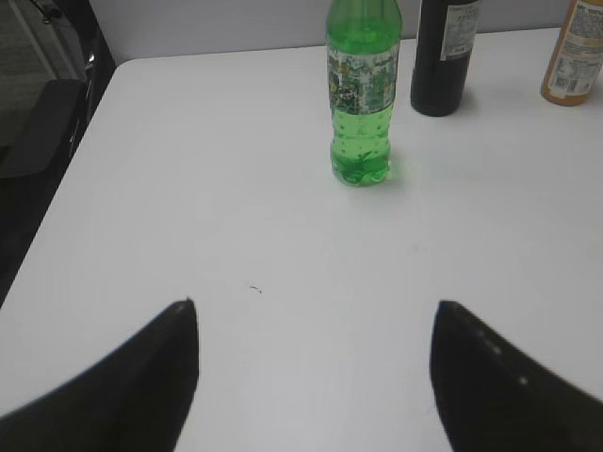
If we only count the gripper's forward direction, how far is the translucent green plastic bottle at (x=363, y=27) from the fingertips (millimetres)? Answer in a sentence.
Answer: The approach-axis offset between the TCP and the translucent green plastic bottle at (x=363, y=27) is 280 millimetres.
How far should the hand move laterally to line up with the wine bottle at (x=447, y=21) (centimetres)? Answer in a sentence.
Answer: The arm's lateral step to align the jaws with the wine bottle at (x=447, y=21) is 13.6 centimetres right.
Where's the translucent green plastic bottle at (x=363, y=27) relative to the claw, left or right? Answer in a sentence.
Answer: The side of the gripper that the translucent green plastic bottle at (x=363, y=27) is on is the right.
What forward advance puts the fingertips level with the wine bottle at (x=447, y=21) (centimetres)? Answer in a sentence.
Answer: The along-axis distance from the fingertips to the wine bottle at (x=447, y=21) works out to 39.3 centimetres.
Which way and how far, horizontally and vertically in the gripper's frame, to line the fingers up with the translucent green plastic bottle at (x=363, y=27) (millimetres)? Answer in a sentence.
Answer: In the gripper's frame, pointing the fingers straight at the translucent green plastic bottle at (x=363, y=27) calls for a shift of 41 millimetres right and 81 millimetres up.
